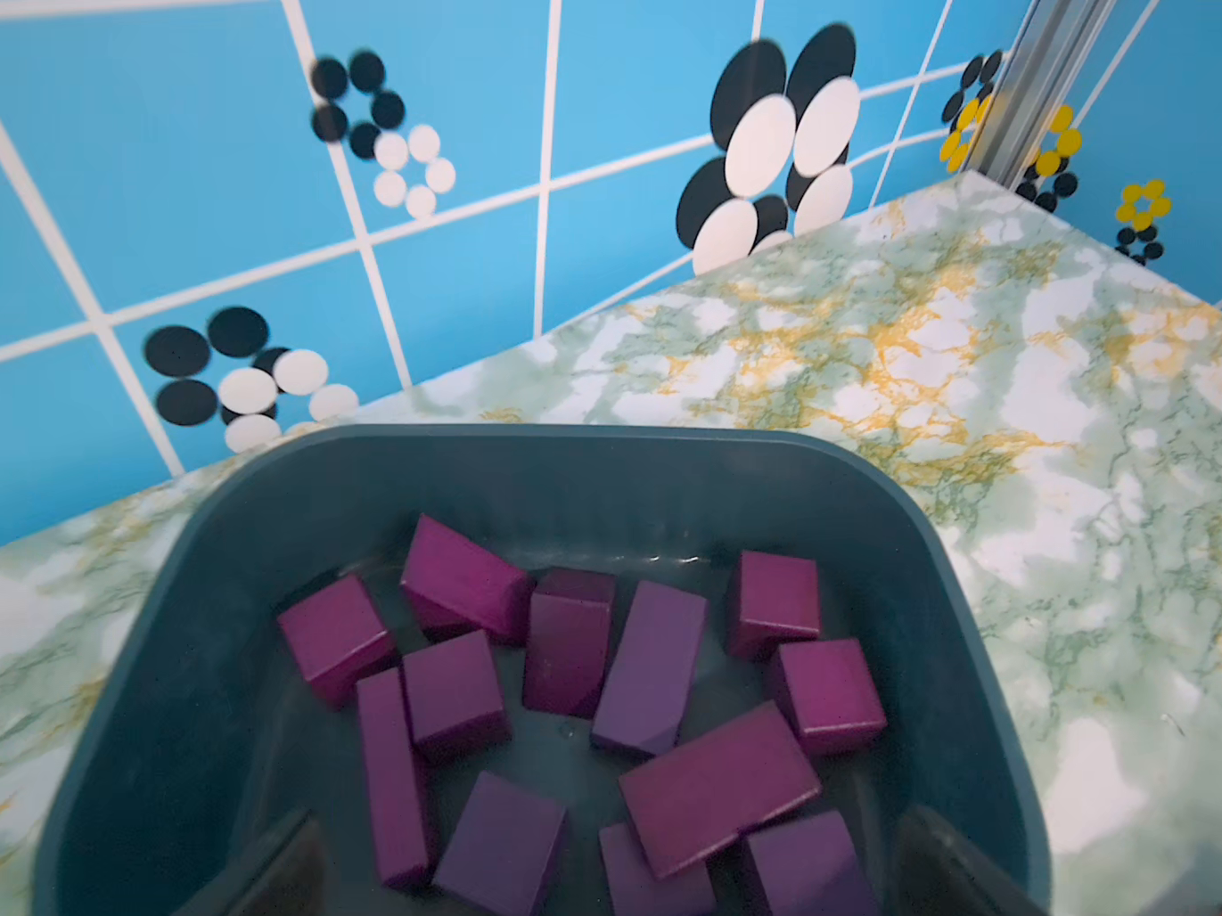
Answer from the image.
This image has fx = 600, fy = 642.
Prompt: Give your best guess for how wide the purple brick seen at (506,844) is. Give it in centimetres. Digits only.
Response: 3.1

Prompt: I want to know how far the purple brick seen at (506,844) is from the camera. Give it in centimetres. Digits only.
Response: 17.3

